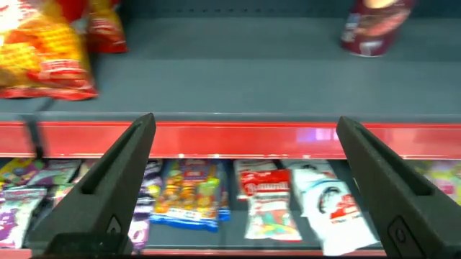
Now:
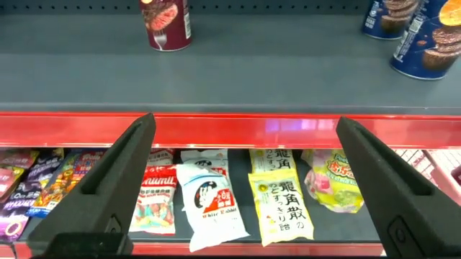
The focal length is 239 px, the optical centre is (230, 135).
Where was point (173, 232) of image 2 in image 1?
[299, 238]
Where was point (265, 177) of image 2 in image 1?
hidden
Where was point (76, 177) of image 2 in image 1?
[187, 183]
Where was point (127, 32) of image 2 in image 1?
[299, 36]
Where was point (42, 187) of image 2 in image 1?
[151, 192]
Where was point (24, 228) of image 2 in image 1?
[148, 235]
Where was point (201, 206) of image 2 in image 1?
[324, 211]
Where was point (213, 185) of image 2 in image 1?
[336, 190]
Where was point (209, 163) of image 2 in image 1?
[315, 167]
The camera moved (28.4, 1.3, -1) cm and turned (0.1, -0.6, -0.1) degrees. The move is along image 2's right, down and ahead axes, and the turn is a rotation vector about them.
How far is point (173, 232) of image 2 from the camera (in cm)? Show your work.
Match in image 1: (299, 238)
Lens distortion: small
Corrected for the turn = (299, 238) rotated by (-0.1, 0.6, 0.1) degrees = (302, 239)
Parallax in x = 302 - 173 = 129 px
Pixels from centre = 302 - 230 = 72 px
Depth = (focal length * move right - pixels from centre * move ahead) / parallax = (239 * 28.4 - 72 * (-1)) / 129 = (6787.6 - (-72)) / 129 = 6859.6 / 129 = 53.2 cm
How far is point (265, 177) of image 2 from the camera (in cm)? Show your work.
Match in image 1: hidden, so can't triangulate
Estimated depth: about 61.9 cm
